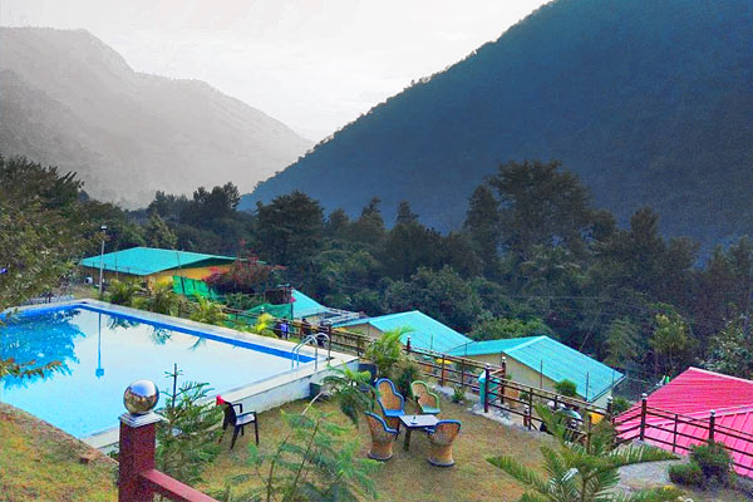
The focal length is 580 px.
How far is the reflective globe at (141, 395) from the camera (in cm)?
293.0
